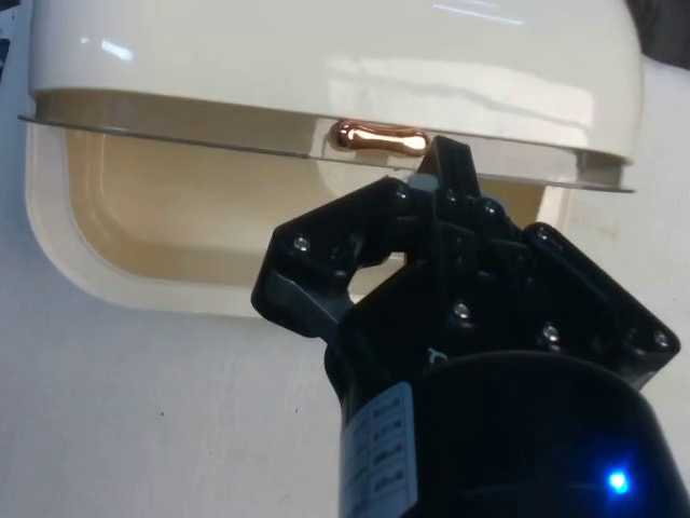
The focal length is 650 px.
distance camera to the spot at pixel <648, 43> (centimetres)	59.6
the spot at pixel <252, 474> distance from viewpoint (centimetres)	59.4
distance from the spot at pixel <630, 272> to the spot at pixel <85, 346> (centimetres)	49.7
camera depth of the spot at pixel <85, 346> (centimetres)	54.6
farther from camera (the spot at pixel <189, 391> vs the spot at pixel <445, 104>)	spot at pixel <189, 391>
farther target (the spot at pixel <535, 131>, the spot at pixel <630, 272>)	spot at pixel <630, 272>
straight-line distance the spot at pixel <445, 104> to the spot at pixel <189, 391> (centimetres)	37.2
